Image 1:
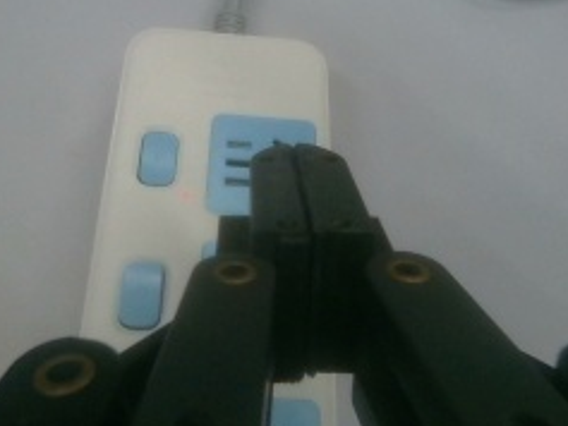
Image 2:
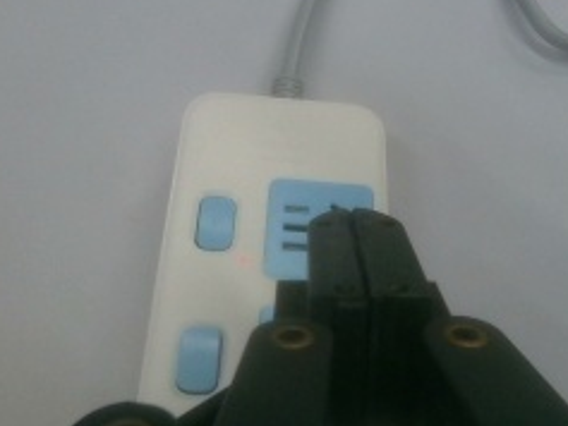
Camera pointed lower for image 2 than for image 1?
No.
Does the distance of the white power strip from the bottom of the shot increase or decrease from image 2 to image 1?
Increase.
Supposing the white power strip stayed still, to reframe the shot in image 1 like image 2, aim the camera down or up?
Up.
